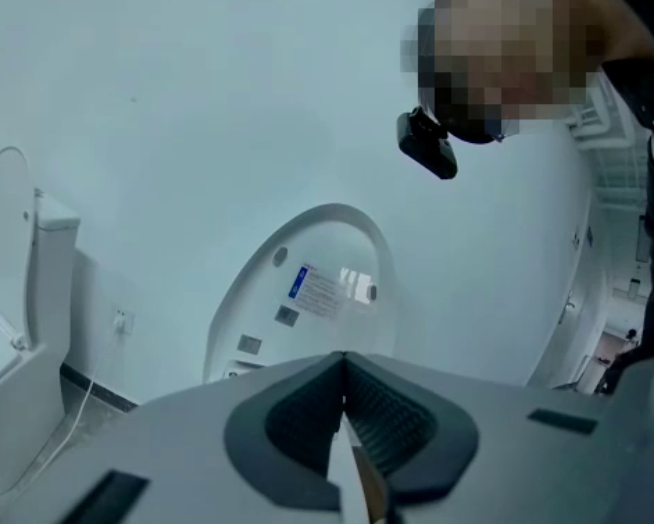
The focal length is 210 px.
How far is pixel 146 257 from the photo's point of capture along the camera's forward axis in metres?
0.464

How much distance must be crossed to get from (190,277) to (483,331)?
3.486ft

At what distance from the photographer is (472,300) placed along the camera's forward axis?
2.244 ft

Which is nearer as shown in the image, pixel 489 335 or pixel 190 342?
pixel 190 342

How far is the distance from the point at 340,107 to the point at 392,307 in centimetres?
56.4

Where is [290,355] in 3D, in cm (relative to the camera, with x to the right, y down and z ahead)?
(-9.0, 22.9, 49.3)

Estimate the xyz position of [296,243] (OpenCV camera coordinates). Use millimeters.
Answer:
(-73, -43, 494)

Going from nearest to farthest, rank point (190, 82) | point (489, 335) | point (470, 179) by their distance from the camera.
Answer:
point (190, 82) → point (470, 179) → point (489, 335)

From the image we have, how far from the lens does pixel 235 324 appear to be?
0.452 m

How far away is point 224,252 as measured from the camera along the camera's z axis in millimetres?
498

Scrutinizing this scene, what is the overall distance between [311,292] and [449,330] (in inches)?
20.28

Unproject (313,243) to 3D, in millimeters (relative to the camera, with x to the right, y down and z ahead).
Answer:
(-34, -44, 507)

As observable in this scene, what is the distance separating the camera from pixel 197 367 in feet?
1.786

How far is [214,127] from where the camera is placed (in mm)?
432

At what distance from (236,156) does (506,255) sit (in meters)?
1.062

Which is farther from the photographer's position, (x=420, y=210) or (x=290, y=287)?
(x=420, y=210)

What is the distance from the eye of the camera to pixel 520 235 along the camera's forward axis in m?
0.755

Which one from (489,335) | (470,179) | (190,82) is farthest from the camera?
(489,335)

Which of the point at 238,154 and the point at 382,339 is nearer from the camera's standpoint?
the point at 238,154

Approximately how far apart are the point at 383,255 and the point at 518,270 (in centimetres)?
80.3

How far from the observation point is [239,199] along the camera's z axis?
1.579 feet

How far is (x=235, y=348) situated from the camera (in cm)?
45.2

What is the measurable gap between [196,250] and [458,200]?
31.98 inches
